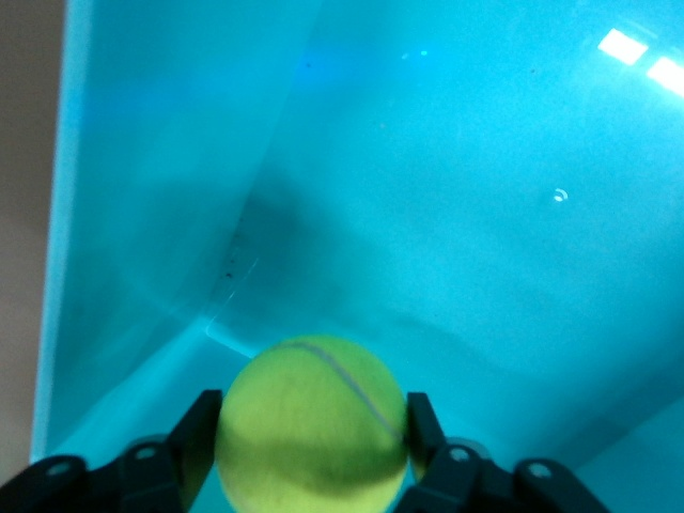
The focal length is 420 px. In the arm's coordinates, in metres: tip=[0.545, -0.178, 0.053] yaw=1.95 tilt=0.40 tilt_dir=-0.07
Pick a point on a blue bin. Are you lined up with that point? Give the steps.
Blue bin: at (440, 184)
Spot straight below the gripper: (340, 329)
Error right in the image: about 0.041 m
Error up in the image: about 0.077 m
Image right, in the arm's axes = (cos(yaw), sin(yaw)) = (cos(1.95), sin(1.95)) = (-0.370, 0.929)
Image up, in the arm's axes = (-sin(yaw), cos(yaw)) = (-0.929, -0.370)
Move = error right * image right + error up * image up = 0.041 * (-0.370, 0.929) + 0.077 * (-0.929, -0.370) = (-0.087, 0.010) m
Target = tip + move = (0.545, -0.178) + (-0.087, 0.010) = (0.458, -0.168) m
Distance to move = sqrt((-0.087)^2 + 0.010^2) = 0.088 m
Lined up (within 0.02 m)? 0.088 >= 0.02, so no
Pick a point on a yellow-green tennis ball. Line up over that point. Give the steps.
Yellow-green tennis ball: at (312, 422)
Spot straight below the gripper: (340, 329)
Error right in the image: about 0.005 m (measured parallel to the ground, though from here the point appears left of the landing spot)
Error up in the image: about 0.022 m (measured parallel to the ground, though from here the point appears below the landing spot)
Image right, in the arm's axes = (cos(yaw), sin(yaw)) = (cos(1.95), sin(1.95)) = (-0.370, 0.929)
Image up, in the arm's axes = (-sin(yaw), cos(yaw)) = (-0.929, -0.370)
Move = error right * image right + error up * image up = 0.005 * (-0.370, 0.929) + 0.022 * (-0.929, -0.370) = (-0.022, -0.003) m
Target = tip + move = (0.545, -0.178) + (-0.022, -0.003) = (0.523, -0.181) m
Distance to move = sqrt((-0.022)^2 + (-0.003)^2) = 0.022 m
Lined up already (within 0.02 m)? 0.022 >= 0.02, so no
